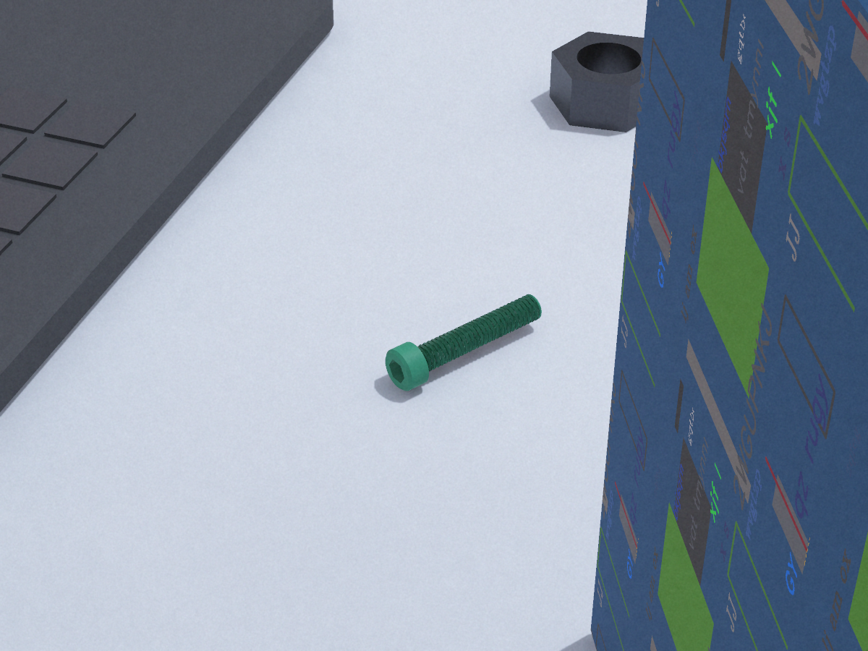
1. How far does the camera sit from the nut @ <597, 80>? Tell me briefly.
42.5 centimetres or so.
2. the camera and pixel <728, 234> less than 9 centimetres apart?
no
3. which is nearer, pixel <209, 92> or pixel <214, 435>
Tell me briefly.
Pixel <214, 435>.
